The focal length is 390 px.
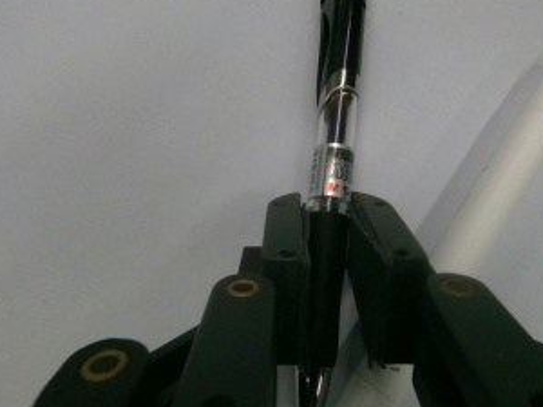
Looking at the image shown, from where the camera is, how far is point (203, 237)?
11.7 centimetres

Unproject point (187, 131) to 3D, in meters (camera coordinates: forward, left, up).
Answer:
(0.128, 0.027, 0.023)

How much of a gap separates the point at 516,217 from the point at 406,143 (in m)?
0.039

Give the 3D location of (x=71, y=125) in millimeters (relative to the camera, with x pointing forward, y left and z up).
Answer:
(130, 65, 25)

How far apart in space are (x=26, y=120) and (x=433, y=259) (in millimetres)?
136

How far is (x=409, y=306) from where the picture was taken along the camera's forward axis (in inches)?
2.86

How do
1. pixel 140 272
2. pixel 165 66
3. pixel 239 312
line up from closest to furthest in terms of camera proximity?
pixel 239 312
pixel 140 272
pixel 165 66

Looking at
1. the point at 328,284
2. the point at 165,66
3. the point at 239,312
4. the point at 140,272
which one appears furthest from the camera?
the point at 165,66

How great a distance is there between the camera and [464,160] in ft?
0.393

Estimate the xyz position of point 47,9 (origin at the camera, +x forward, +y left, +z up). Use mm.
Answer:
(145, 81, 70)

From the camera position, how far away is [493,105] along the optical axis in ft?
0.409

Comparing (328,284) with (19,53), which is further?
(19,53)

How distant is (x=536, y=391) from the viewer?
0.047 m

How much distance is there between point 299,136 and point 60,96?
0.268 ft

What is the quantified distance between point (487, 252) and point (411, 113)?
0.160 feet

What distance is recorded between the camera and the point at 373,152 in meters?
0.122

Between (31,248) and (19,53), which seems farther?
(19,53)

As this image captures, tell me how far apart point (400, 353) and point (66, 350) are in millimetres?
89

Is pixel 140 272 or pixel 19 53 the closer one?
pixel 140 272

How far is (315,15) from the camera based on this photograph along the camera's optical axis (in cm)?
13.8

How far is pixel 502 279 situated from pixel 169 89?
0.119m

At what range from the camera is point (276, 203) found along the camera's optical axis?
0.105 metres

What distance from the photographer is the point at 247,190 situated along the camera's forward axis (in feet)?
0.396
